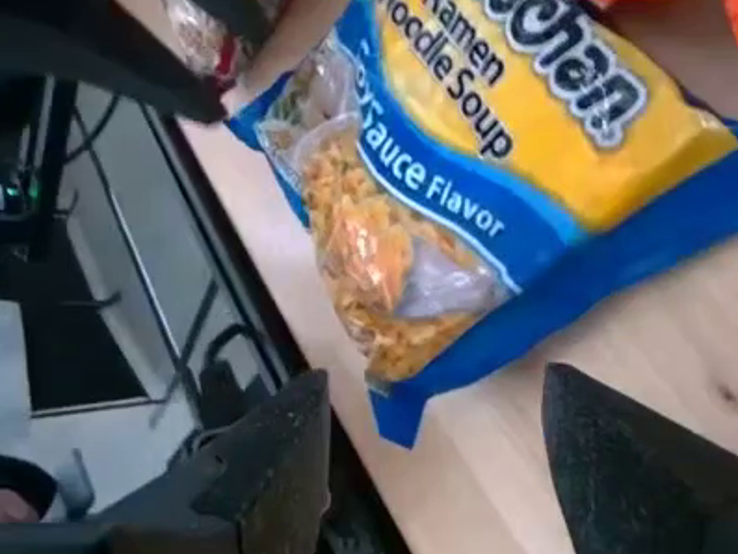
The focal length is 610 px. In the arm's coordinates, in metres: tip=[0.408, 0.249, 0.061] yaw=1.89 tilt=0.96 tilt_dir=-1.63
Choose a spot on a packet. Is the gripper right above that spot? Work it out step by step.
Packet: at (510, 164)
Where the gripper would land: (634, 356)
Offset right in the picture ≈ -0.018 m
Offset up in the picture ≈ 0.046 m
Picture right, in the arm's axes = (cos(yaw), sin(yaw)) = (cos(1.89), sin(1.89)) = (-0.314, 0.949)
Picture up, in the arm's axes = (-sin(yaw), cos(yaw)) = (-0.949, -0.314)
Move = offset right × picture right + offset up × picture up = -0.018 × (-0.314, 0.949) + 0.046 × (-0.949, -0.314) = (-0.038, -0.032) m
Target = tip + move = (0.408, 0.249) + (-0.038, -0.032) = (0.370, 0.217) m
Length of the move = √((-0.038)² + (-0.032)²) = 0.050 m
Lined up (within 0.02 m)? 0.050 ≥ 0.02, so no
